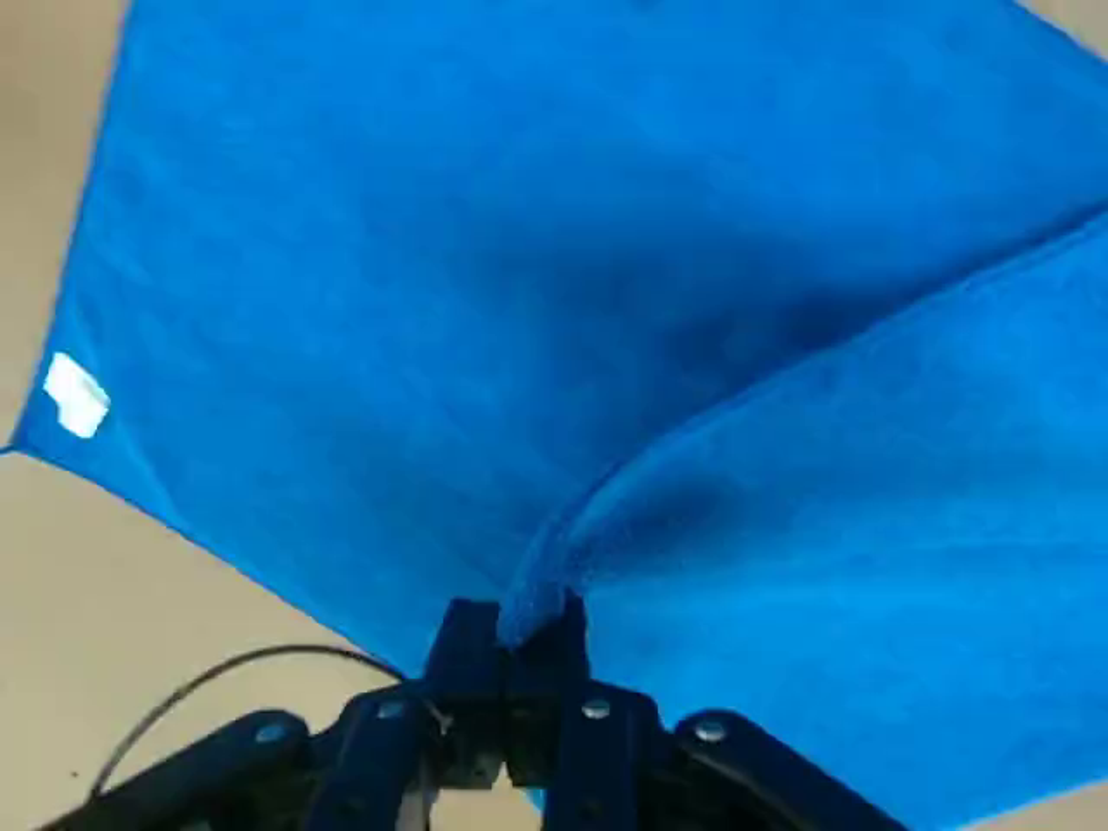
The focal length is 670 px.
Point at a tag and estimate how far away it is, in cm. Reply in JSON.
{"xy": [73, 395], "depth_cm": 29.9}
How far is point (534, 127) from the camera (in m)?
0.217
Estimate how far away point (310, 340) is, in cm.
26.4
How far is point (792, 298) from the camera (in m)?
0.223
